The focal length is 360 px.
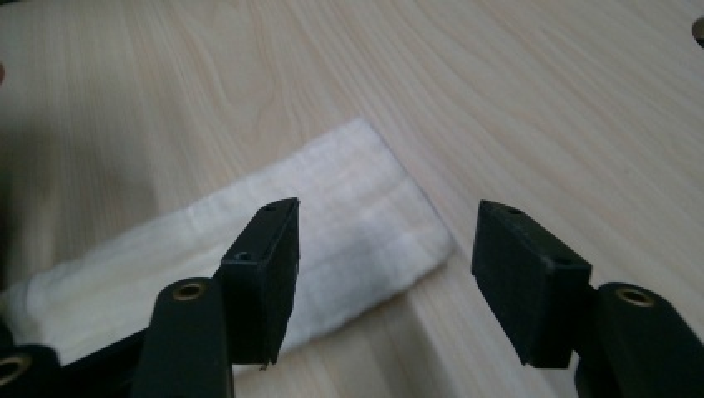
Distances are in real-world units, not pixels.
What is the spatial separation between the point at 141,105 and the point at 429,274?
0.181 m

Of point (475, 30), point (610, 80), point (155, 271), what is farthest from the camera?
point (475, 30)

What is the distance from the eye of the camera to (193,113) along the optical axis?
0.199 metres

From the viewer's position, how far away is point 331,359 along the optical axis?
13.8cm

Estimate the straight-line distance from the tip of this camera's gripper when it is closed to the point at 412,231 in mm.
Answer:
53

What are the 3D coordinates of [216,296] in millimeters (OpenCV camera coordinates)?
(-24, 17, 64)

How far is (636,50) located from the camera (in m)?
0.212

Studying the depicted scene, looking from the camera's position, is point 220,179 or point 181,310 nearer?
point 181,310

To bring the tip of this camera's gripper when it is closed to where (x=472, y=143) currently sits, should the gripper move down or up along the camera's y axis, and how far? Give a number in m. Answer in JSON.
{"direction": "up", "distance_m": 0.035}

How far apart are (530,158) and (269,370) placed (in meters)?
0.153

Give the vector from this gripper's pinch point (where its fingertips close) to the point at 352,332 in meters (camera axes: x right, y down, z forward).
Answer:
(-0.008, 0.046, 0.030)

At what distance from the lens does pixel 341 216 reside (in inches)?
6.55

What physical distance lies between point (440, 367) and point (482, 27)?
0.199 metres

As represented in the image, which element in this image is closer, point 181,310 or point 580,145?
point 181,310

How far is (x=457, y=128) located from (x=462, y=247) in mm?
66

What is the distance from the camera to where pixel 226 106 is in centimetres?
20.0

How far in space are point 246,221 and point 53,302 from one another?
0.281 feet

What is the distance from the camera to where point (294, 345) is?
141mm

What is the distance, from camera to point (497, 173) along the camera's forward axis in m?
0.175

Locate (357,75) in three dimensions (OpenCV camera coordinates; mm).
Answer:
(4, -71, 208)

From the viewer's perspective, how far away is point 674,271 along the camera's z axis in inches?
5.91

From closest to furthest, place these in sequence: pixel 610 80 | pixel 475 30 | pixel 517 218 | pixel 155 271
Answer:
pixel 517 218
pixel 155 271
pixel 610 80
pixel 475 30

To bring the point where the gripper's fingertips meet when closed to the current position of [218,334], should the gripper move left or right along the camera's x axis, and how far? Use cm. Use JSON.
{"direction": "left", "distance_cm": 2.9}

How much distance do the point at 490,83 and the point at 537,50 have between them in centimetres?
4.2

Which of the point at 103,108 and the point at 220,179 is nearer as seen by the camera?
the point at 220,179

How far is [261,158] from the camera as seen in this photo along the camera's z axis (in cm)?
18.3

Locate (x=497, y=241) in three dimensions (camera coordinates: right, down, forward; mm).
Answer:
(35, 10, 87)
